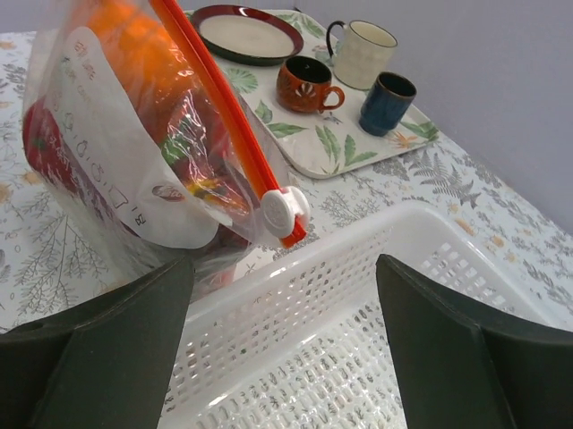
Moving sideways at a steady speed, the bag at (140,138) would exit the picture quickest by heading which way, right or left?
Left
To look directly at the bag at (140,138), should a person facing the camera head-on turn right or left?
Right
